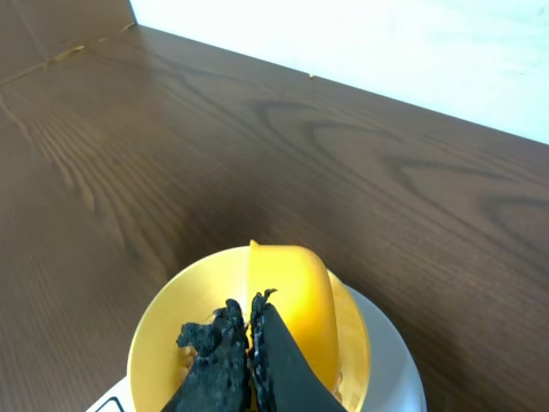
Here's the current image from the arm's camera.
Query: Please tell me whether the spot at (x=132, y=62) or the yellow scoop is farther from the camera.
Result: the spot at (x=132, y=62)
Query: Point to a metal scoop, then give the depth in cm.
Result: I can't find the metal scoop in this picture.
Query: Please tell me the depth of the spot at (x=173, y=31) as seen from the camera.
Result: about 74.0 cm
